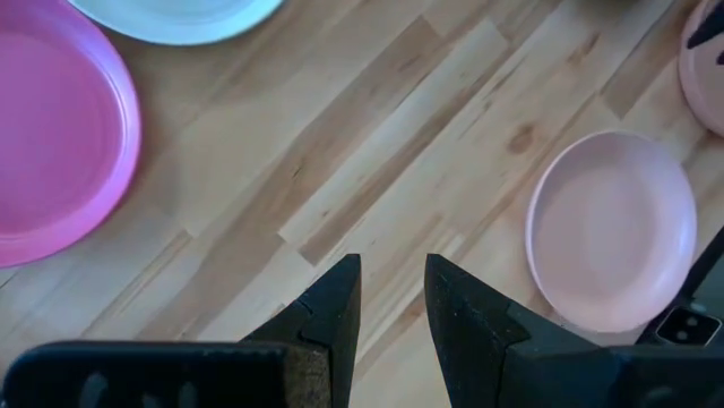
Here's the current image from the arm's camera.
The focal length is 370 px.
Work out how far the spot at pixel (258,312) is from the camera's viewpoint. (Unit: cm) About 30.8 centimetres
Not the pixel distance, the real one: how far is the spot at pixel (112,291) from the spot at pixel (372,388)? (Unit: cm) About 23.2 centimetres
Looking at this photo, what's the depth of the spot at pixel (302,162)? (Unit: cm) About 31.2 centimetres
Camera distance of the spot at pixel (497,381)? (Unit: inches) About 2.5 inches
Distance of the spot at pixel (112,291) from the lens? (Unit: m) About 0.283 metres
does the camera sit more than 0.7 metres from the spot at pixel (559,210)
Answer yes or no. No
